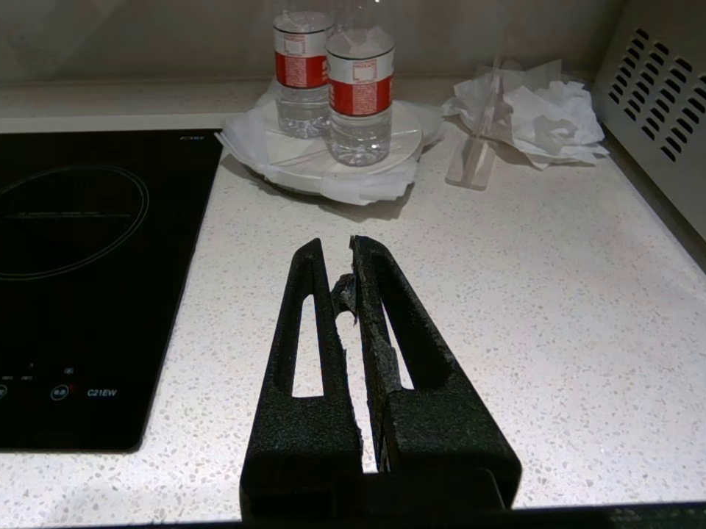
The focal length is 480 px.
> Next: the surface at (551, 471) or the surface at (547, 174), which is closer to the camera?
the surface at (551, 471)
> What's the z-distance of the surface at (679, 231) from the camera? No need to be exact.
48 cm
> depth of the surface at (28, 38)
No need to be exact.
56 cm
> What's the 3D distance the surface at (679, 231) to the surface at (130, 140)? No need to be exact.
61 cm
